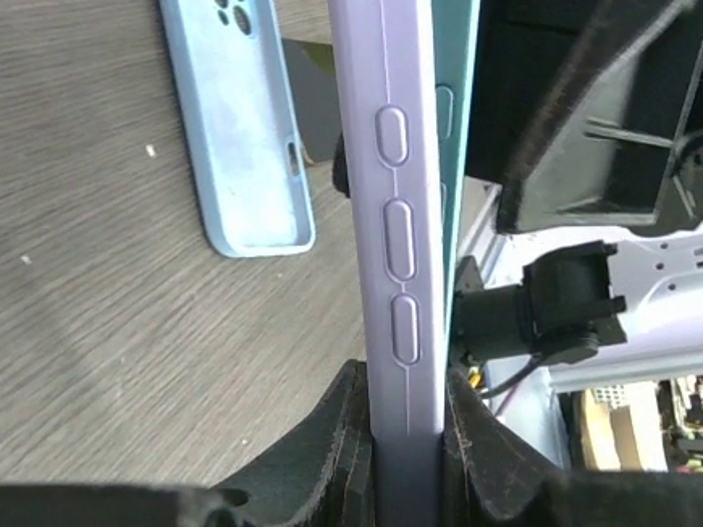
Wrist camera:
Input: Tell me how far it is between the spot at pixel (282, 416) and the lavender case located at (393, 149). Spell it out.
Output: Twenty-six centimetres.
Input: What's the camera depth reading for the lavender case located at (393, 149)? Spell it out.
Output: Nine centimetres.
Input: Straight-line distance, the spot at pixel (194, 34) to the spot at pixel (41, 62)? Spell it out.
Output: Nine centimetres.
